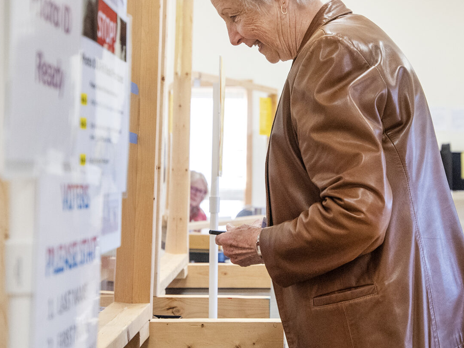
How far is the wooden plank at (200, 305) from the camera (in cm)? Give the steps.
Edge pixels: (152, 306), (269, 306)
True size ≈ 34.6 cm
Size in the image = 269 − 152 = 117 px
Focal length ≈ 750 px
Depth = focal length × true size ÷ size in the image = 750 × 34.6 ÷ 117 = 221.8 cm
